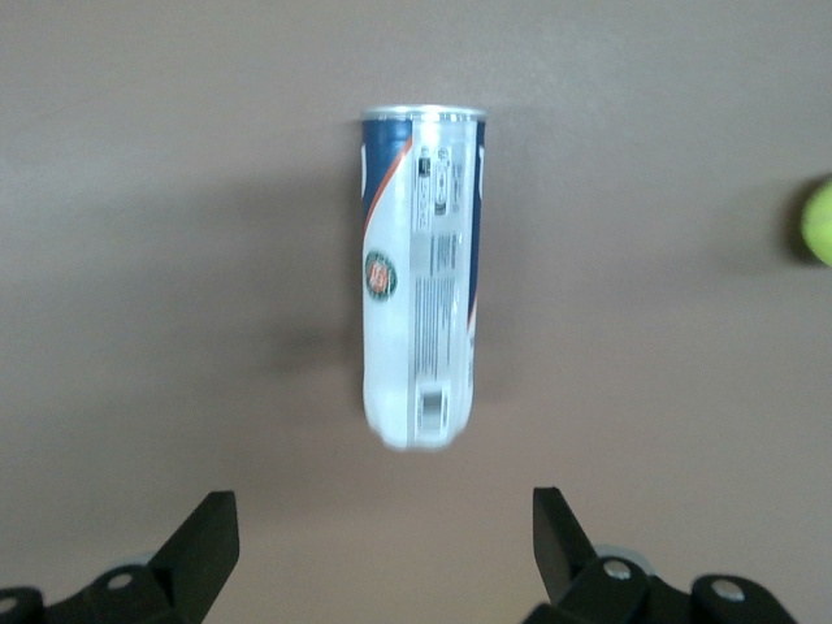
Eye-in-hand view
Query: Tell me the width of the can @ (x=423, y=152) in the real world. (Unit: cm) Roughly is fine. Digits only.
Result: 7
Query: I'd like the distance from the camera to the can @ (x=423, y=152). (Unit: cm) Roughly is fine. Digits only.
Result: 26
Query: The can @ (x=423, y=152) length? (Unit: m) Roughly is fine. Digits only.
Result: 0.20
